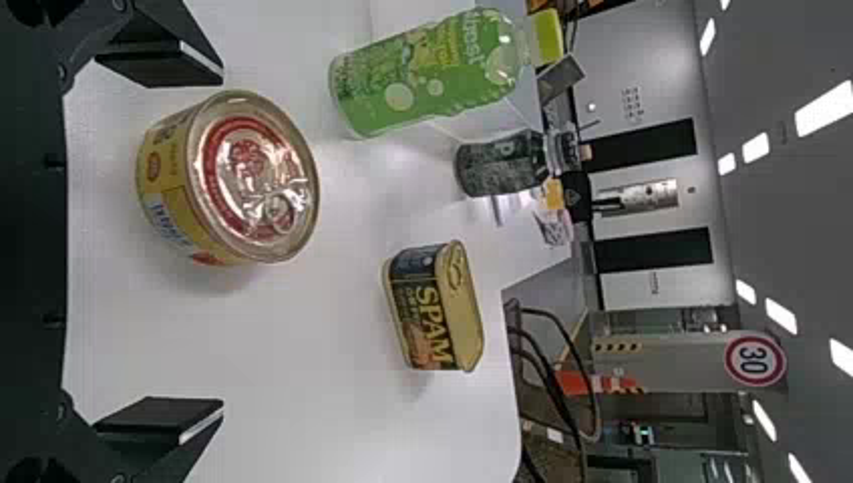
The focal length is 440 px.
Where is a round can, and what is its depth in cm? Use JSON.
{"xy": [252, 176], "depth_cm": 18.5}
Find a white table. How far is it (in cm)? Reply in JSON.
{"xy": [302, 353], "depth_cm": 24.3}
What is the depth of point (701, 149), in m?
5.95
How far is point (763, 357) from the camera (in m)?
3.84
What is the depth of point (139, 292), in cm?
16.7
